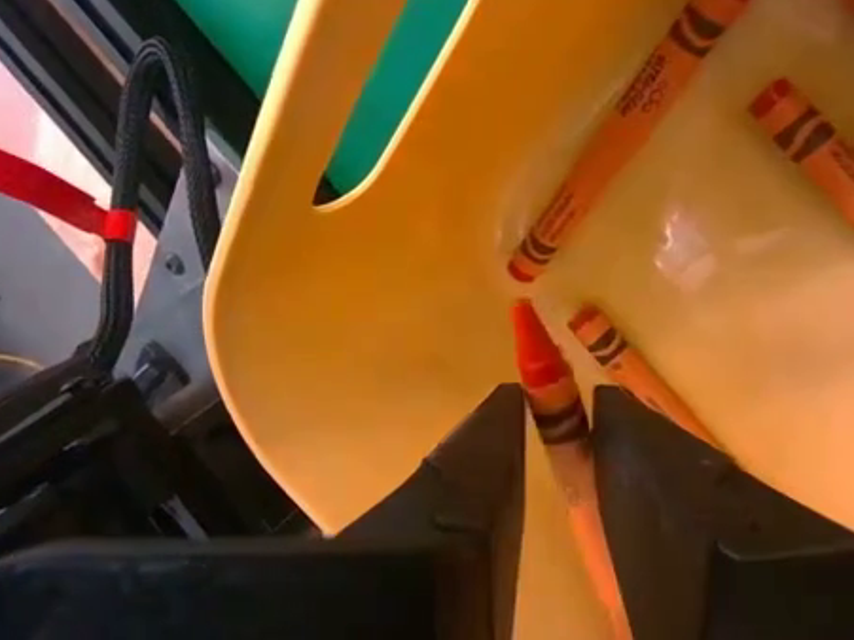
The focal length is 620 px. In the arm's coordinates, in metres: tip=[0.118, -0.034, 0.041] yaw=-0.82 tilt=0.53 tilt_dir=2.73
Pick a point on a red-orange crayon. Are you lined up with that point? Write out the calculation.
Red-orange crayon: at (548, 391)
Going straight down, the gripper lands at: (648, 285)
Error right in the image ≈ 0.000 m
Error up in the image ≈ 0.011 m, after correcting for the viewing angle (in raw pixels, the point is below the landing spot)
Image right, in the arm's axes = (cos(yaw), sin(yaw)) = (cos(-0.82), sin(-0.82)) = (0.682, -0.731)
Image up, in the arm's axes = (-sin(yaw), cos(yaw)) = (0.731, 0.682)
Move = error right × image right + error up × image up = 0.000 × (0.682, -0.731) + 0.011 × (0.731, 0.682) = (0.008, 0.008) m
Target = tip + move = (0.118, -0.034) + (0.008, 0.008) = (0.126, -0.026) m
Distance to move = √(0.008² + 0.008²) = 0.011 m
Lined up (within 0.02 m)? 0.011 < 0.02, so yes
